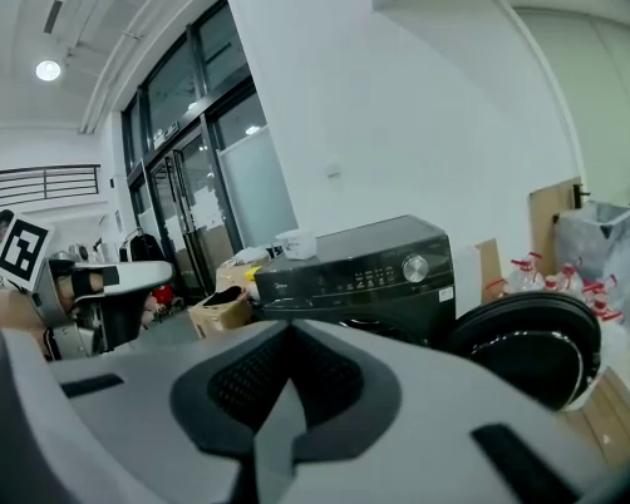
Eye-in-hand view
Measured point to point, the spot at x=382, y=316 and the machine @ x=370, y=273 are 140 millimetres apart.
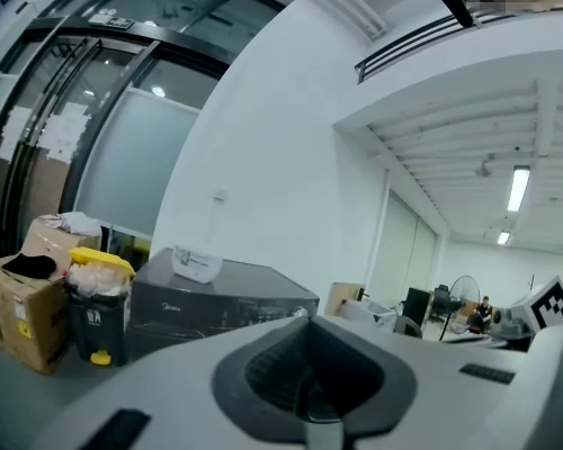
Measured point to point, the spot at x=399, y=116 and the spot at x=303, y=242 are 1736 millimetres apart.
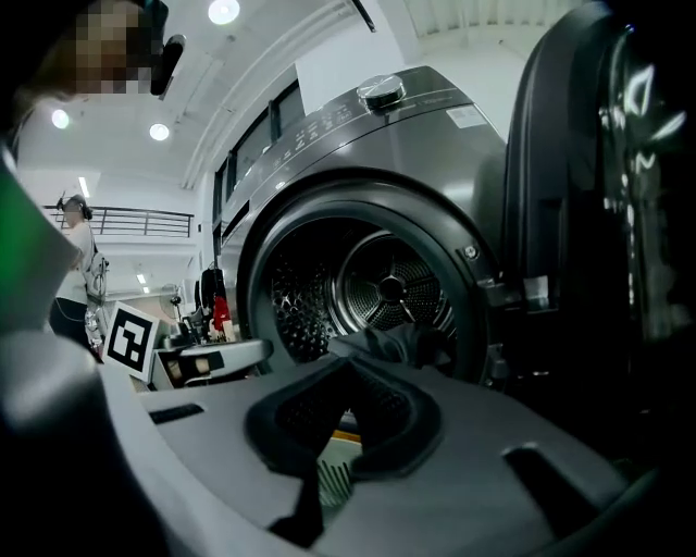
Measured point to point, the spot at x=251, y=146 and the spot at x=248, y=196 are 3995 millimetres apart.
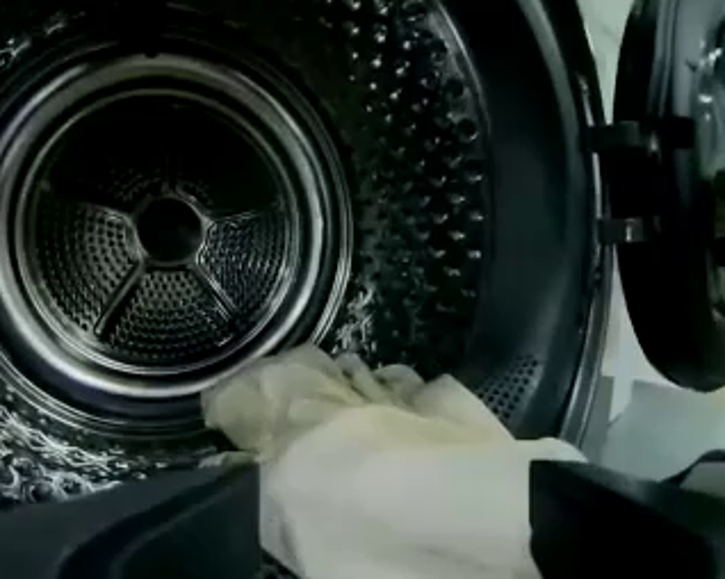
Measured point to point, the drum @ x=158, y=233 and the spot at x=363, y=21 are 388 millimetres apart.
